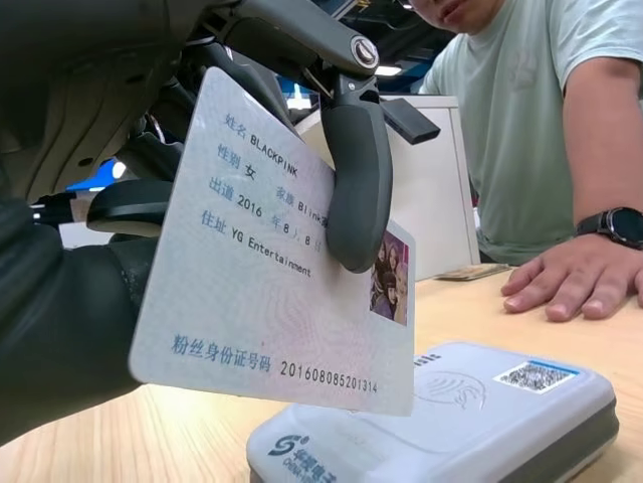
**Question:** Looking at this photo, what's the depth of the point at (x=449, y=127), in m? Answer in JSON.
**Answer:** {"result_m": 0.574}

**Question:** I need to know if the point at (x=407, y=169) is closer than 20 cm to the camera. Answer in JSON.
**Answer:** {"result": false}

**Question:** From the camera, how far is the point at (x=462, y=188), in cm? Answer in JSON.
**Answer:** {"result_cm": 58.1}

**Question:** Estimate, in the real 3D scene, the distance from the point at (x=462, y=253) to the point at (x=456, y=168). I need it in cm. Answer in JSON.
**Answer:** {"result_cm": 11.4}

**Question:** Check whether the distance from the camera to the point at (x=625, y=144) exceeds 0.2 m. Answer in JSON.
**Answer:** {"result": true}

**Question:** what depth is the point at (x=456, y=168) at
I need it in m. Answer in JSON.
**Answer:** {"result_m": 0.578}

